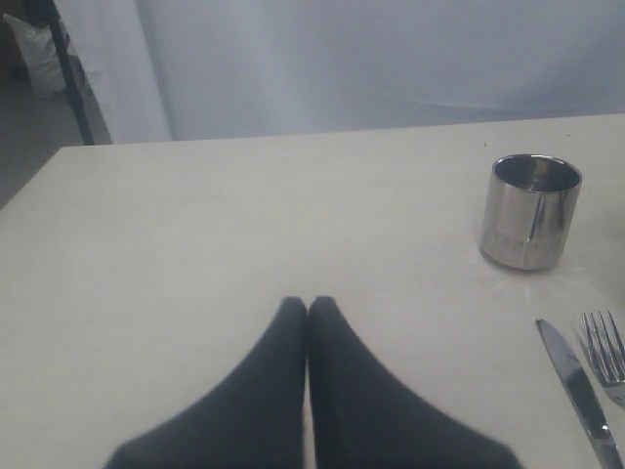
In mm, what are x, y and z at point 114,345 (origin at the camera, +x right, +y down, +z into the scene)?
(-150, 102, 372)

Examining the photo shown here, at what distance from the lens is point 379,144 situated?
2.143ft

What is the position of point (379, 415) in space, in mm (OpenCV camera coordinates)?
(9, 27, 65)

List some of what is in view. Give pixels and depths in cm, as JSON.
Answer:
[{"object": "cup", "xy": [529, 209], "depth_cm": 37.3}]

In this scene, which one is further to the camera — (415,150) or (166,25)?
(166,25)

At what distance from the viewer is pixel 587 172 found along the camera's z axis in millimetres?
552

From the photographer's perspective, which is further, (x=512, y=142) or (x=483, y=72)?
(x=483, y=72)

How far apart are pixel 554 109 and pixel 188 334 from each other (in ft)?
2.41

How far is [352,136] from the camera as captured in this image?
680 mm

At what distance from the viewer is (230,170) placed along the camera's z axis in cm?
61.0

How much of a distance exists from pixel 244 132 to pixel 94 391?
599 millimetres

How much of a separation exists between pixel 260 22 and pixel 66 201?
41.2 cm

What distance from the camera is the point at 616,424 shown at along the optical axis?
11.37 inches

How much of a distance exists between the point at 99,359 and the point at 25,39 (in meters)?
2.81

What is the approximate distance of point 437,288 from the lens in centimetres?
39.6

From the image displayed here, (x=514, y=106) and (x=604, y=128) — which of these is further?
(x=514, y=106)

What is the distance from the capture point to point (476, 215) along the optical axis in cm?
48.6

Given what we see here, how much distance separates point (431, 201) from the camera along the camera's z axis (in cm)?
51.3
